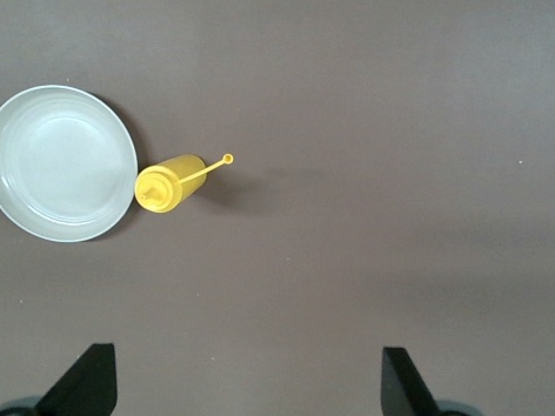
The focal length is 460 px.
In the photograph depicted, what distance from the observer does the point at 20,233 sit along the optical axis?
24.27 inches

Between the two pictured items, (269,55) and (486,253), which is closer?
(269,55)

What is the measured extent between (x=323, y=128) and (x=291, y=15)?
14.2 centimetres

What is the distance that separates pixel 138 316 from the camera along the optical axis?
636 mm

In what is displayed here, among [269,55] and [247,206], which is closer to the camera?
[269,55]

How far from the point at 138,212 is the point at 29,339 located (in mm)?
249

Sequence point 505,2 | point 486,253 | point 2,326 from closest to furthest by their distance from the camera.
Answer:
1. point 505,2
2. point 486,253
3. point 2,326

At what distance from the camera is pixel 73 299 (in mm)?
634

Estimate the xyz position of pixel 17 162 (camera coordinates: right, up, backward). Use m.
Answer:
(-0.338, 0.059, -0.588)

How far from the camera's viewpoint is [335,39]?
0.546 m

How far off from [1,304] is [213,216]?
328mm

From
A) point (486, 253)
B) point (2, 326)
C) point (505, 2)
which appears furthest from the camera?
point (2, 326)

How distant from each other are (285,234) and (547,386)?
426 millimetres

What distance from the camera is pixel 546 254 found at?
59.4cm

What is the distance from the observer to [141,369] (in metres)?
0.653

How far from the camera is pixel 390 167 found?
0.577 meters

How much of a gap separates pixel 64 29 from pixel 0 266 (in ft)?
1.084

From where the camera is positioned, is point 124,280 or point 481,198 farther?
point 124,280

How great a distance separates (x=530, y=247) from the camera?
1.944 feet

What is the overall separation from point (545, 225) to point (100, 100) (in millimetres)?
595

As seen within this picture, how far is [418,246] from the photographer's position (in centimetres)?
59.8

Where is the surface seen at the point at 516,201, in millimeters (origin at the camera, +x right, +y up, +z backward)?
(309, 8, -580)

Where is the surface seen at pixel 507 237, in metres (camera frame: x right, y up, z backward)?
(0.301, -0.039, -0.591)
